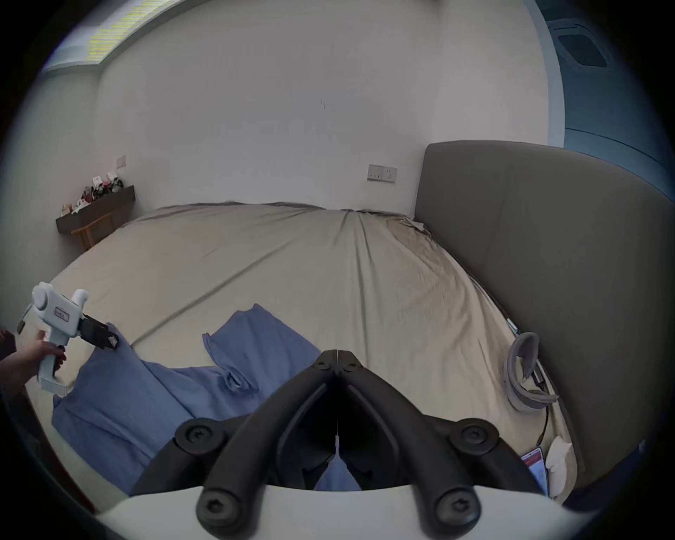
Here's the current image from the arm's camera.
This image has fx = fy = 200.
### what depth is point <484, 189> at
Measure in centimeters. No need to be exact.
Point <484, 189> is at a depth of 53 cm.

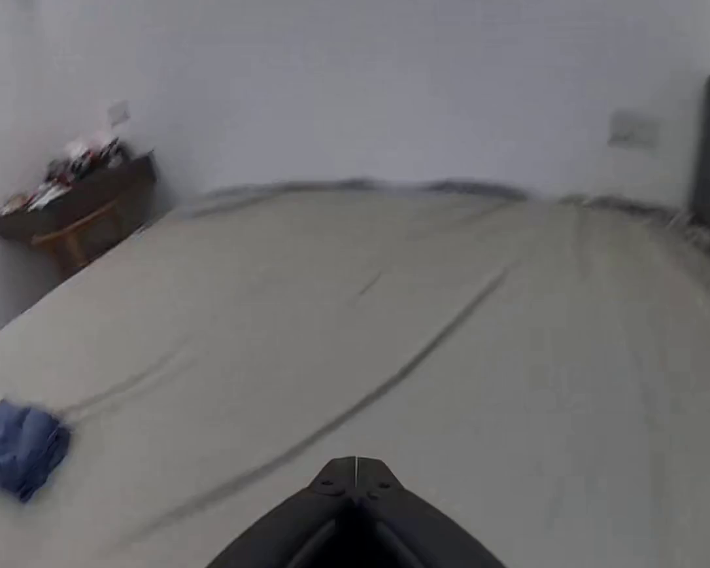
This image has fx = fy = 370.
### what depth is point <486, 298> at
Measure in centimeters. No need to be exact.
Point <486, 298> is at a depth of 71 cm.

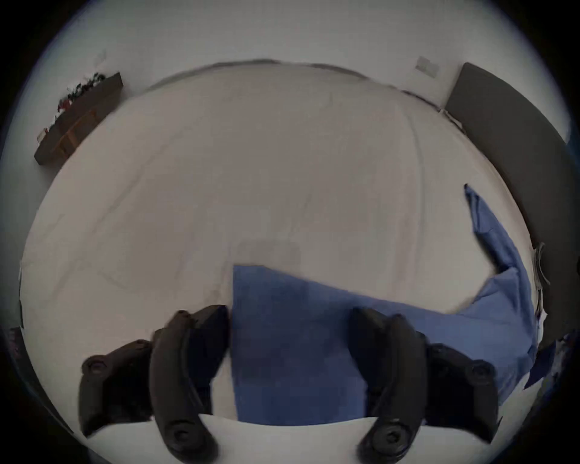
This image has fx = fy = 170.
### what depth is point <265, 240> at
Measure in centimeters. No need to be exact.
Point <265, 240> is at a depth of 10 cm.

